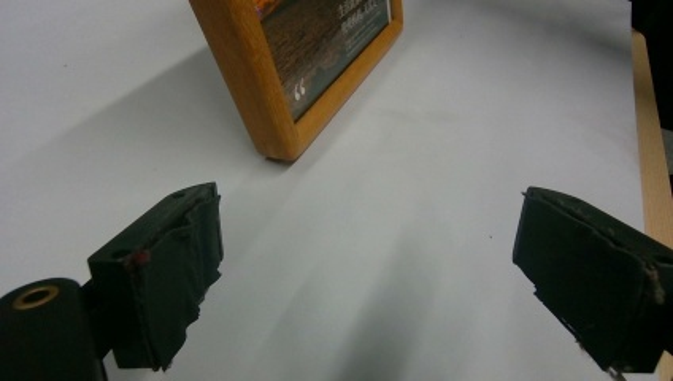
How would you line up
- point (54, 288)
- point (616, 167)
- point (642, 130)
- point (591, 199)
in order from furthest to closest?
point (642, 130)
point (616, 167)
point (591, 199)
point (54, 288)

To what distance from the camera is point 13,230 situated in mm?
140

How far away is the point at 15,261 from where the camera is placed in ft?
0.43

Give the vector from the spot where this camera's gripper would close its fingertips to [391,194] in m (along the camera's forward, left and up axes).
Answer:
(0.064, -0.018, 0.006)

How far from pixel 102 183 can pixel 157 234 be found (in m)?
0.12

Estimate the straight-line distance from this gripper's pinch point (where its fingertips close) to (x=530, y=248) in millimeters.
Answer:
48

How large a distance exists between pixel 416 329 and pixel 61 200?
0.532 feet

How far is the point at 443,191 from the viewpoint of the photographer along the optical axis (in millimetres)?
184

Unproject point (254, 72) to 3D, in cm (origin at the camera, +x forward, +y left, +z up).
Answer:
(14.0, 3.3, 4.8)

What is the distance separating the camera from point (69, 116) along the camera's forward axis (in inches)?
7.14

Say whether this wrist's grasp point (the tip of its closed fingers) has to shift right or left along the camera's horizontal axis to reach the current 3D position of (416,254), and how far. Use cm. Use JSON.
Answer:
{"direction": "right", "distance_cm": 2.7}

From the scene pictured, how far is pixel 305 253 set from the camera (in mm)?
151

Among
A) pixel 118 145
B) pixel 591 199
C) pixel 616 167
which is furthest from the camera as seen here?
pixel 616 167

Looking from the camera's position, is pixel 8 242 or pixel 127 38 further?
pixel 127 38

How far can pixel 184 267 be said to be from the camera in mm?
76

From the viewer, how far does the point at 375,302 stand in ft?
0.46

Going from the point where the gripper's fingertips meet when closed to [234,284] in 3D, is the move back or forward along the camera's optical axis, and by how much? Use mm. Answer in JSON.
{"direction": "forward", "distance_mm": 25}

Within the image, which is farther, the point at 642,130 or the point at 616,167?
the point at 642,130

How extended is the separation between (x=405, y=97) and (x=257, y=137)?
112 mm

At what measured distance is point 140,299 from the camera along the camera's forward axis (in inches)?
2.46

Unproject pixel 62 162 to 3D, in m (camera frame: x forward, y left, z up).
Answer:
(0.163, 0.131, 0.013)

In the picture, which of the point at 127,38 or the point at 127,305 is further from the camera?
the point at 127,38

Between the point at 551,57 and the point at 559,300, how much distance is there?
11.40 inches

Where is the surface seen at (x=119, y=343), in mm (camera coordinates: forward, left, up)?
(65, 41, -29)

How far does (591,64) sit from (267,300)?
1.086 feet

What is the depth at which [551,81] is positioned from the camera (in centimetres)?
26.9

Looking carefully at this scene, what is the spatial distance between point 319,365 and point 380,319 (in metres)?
0.03
